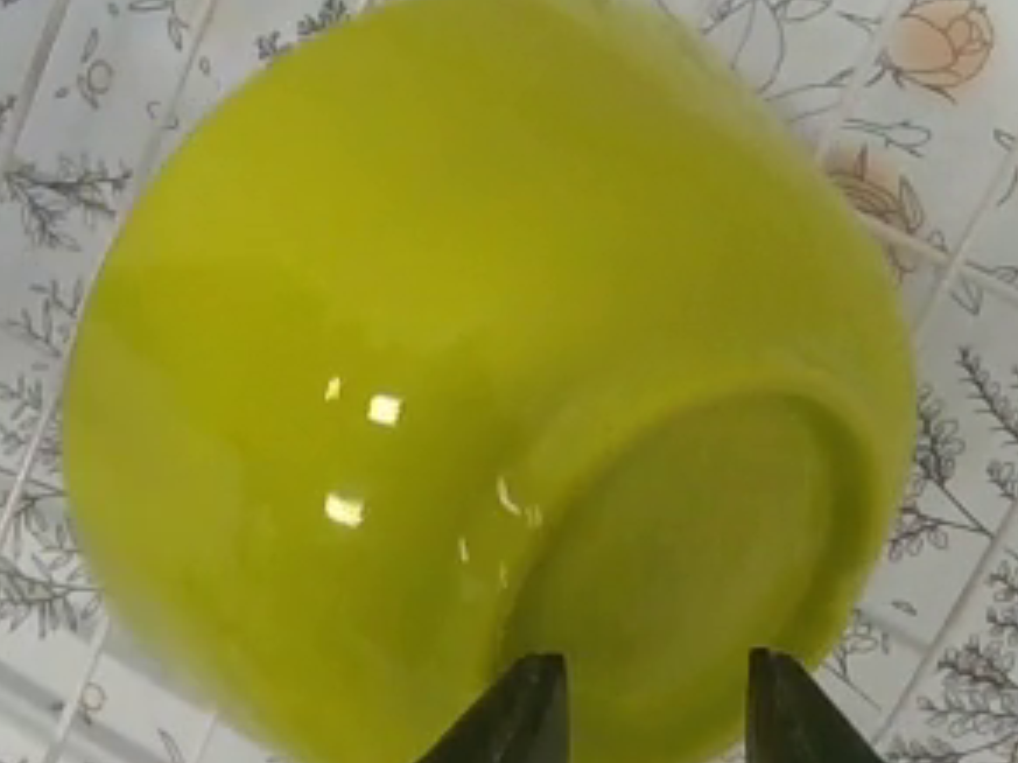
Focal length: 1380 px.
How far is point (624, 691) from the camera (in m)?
0.16
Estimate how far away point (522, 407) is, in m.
0.14
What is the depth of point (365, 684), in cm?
14.5
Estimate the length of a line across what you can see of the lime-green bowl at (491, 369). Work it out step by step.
Physical span ≈ 9.4 cm
Edge pixels: (206, 697), (780, 123)
Span in pixels = √((780 - 206)² + (697 - 123)²) = 812 px
